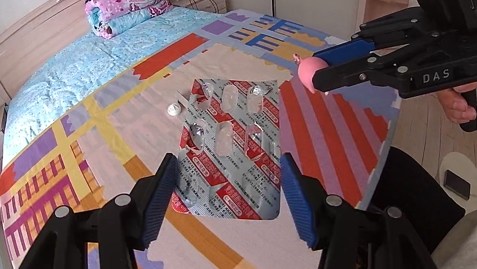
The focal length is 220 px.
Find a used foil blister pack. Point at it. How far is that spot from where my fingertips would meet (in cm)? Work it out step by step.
Where the fingertips would meet: at (227, 160), depth: about 13.1 cm
Used foil blister pack: at (229, 151), depth: about 12.1 cm
Forward = object depth - fingertip depth = 12.1 - 13.1 = -1.0 cm
Right of the fingertips: about 0.1 cm
Down from the fingertips: about -0.8 cm
Total distance = sqrt(forward^2 + right^2 + down^2) = sqrt((-1.0)^2 + 0.1^2 + (-0.8)^2) = 1.3 cm
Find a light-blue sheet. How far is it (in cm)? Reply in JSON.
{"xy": [91, 61], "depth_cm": 113.1}
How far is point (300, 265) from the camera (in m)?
0.164
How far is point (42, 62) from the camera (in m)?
1.311
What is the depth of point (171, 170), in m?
0.107
